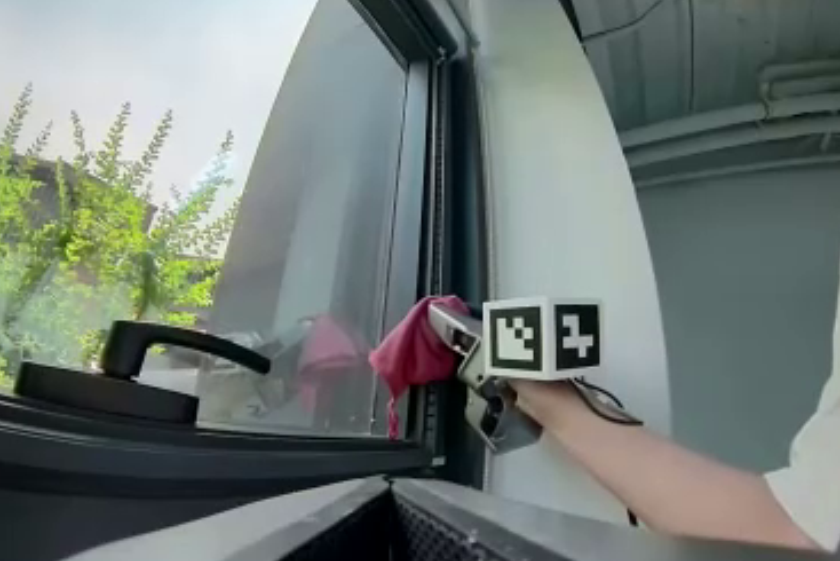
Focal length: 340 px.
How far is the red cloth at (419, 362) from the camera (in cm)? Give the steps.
Physical span ≈ 8.2 cm
Edge pixels: (388, 335), (437, 379)
Span in pixels = sqrt((437 - 388)^2 + (379 - 335)^2) = 66 px
Depth = focal length * physical span / span in pixels = 340 * 8.2 / 66 = 42.2 cm
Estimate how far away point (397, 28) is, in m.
0.575
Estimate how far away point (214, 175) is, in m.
0.333
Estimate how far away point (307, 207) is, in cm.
45.1
